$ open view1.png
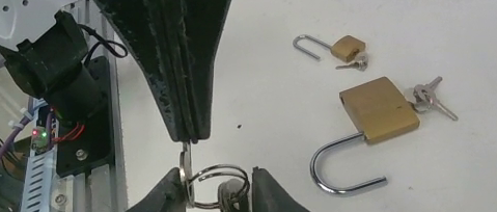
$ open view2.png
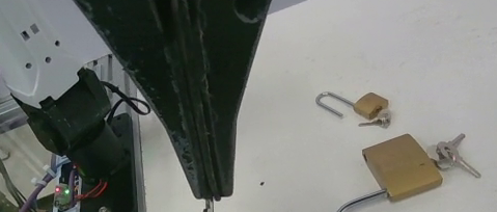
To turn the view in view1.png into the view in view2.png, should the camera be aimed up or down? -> up
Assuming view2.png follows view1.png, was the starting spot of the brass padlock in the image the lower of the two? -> no
